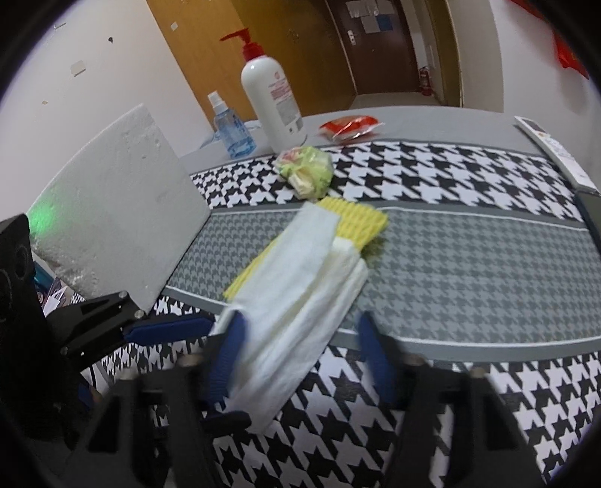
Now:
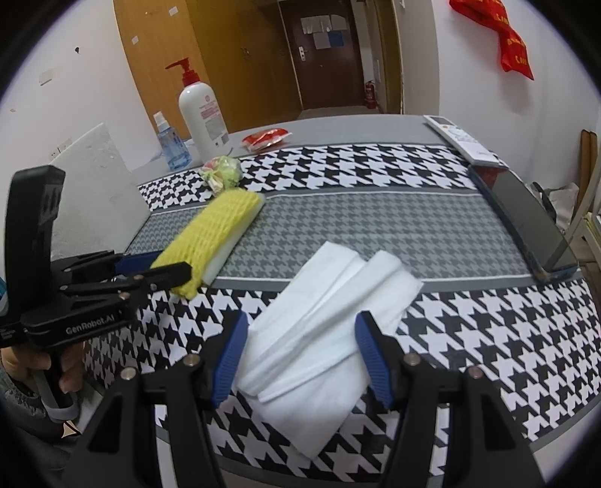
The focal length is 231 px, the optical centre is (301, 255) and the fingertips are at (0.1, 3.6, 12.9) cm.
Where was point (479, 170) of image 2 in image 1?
[585, 198]
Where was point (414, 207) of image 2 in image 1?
[539, 242]
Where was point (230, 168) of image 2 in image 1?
[320, 164]
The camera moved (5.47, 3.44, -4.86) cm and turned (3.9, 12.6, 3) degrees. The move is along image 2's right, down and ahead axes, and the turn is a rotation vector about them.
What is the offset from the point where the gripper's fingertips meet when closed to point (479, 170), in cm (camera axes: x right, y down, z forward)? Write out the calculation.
Same point in image 1: (585, 198)
Lens distortion: too large to triangulate
Depth ≈ 19.8 cm
Right of the camera ≈ 21.2 cm
Down from the camera ≈ -10.1 cm
From the fingertips = (right, down, depth) - fingertips = (21.2, -10.1, 19.8) - (0.1, 3.6, 12.9) = (21.1, -13.7, 6.9) cm
Would closing now pinch that exact spot? no
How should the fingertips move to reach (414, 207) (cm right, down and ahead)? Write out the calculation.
Same point in image 1: (539, 242)
Lens distortion: large, but it mostly cancels out here
Without the rotation = (539, 242) rotated by (-3.9, -12.6, -3) degrees = (452, 249)
Disparity in y = 249 - 207 = 42 px
Pixels from centre = 249 - 255 = -6 px
Depth = (focal length · move down - pixels from centre · move ahead) / disparity = (231 · 3.44 - (-6) · (-4.86)) / 42 = (794.64 - 29.16) / 42 = 765.48 / 42 = 18.2 cm
Right of the camera ≈ 10.0 cm
Down from the camera ≈ -4.2 cm
From the fingertips = (right, down, depth) - fingertips = (10.0, -4.2, 18.2) - (0.1, 3.6, 12.9) = (9.9, -7.8, 5.3) cm
Would closing now pinch that exact spot? no
